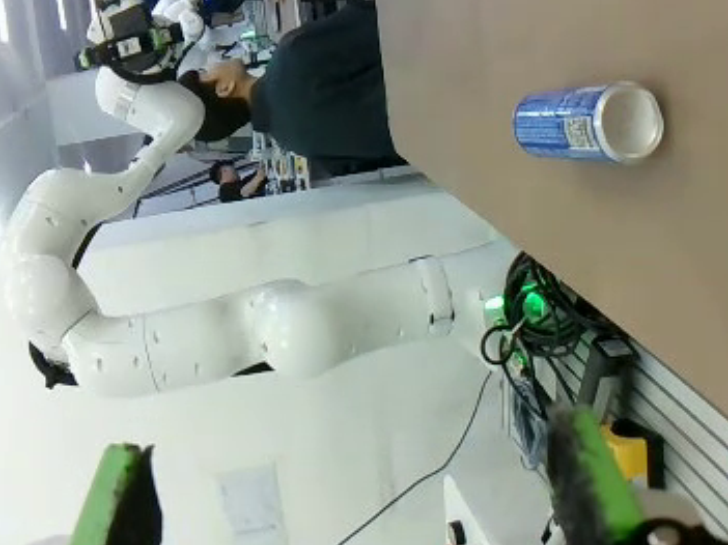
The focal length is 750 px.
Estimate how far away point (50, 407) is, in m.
1.958
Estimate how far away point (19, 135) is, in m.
4.567
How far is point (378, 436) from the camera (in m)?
2.252
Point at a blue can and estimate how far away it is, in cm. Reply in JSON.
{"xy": [588, 119], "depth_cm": 45.5}
